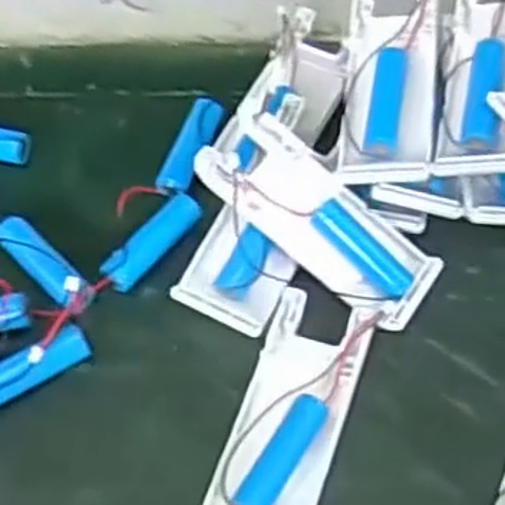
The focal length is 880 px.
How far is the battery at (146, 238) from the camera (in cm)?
37.4
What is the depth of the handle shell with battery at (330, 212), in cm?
36.3
